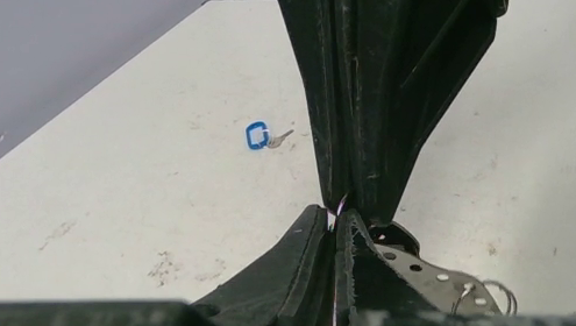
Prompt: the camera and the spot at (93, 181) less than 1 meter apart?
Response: Yes

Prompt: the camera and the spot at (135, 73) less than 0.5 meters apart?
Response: No

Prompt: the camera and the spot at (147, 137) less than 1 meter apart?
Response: Yes

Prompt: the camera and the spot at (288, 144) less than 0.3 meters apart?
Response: No

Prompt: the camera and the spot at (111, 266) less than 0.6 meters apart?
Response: Yes

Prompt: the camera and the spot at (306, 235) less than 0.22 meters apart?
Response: Yes

